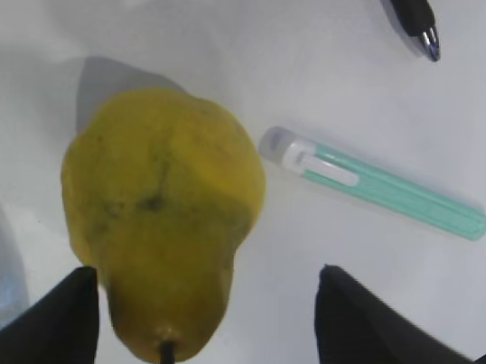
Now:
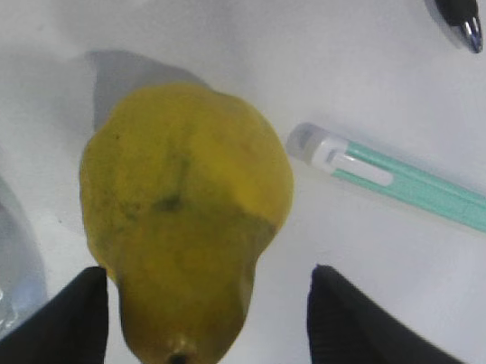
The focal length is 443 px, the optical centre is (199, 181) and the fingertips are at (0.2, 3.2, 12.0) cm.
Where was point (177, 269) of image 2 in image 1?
[161, 262]
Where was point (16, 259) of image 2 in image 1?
out of view
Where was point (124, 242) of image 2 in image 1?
[108, 240]
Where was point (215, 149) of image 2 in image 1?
[194, 151]
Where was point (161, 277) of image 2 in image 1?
[146, 271]
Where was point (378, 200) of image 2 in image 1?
[344, 200]
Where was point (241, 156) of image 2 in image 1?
[218, 158]
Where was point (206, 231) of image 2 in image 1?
[187, 228]
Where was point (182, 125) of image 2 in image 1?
[162, 128]
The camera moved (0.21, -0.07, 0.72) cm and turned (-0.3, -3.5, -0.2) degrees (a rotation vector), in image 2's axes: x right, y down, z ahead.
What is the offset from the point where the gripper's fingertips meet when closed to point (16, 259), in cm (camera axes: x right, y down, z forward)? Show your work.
Match in image 1: out of view, so can't triangulate
Depth ~ 17.8 cm
Right of the camera = (x - centre x) * depth / focal length = (16 - 199) * 17.8 / 443 = -7.4 cm
Down from the camera = (y - centre y) * depth / focal length = (259 - 181) * 17.8 / 443 = 3.1 cm
Offset = (right, down, depth) - fingertips = (-7.4, 3.1, 17.8) - (0.2, 3.2, 12.0) = (-7.6, -0.1, 5.8) cm
Would the fingertips close on that exact spot? no
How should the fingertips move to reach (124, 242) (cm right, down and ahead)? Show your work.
Match in image 1: (108, 240)
Lens distortion: small
With the camera's turn undone = (108, 240) rotated by (0.3, 3.5, 0.2) degrees = (136, 237)
Disparity in x = 136 - 124 = 12 px
Pixels from centre = 136 - 199 = -63 px
Depth = (focal length * move right - pixels from centre * move ahead) / disparity = (443 * 0.21 - (-63) * 0.72) / 12 = (93.03 - (-45.36)) / 12 = 138.39 / 12 = 11.5 cm
Right of the camera = (x - centre x) * depth / focal length = (124 - 199) * 11.5 / 443 = -1.9 cm
Down from the camera = (y - centre y) * depth / focal length = (242 - 181) * 11.5 / 443 = 1.6 cm
Offset = (right, down, depth) - fingertips = (-1.9, 1.6, 11.5) - (0.2, 3.2, 12.0) = (-2.1, -1.6, -0.5) cm
Would the fingertips close on that exact spot? maybe
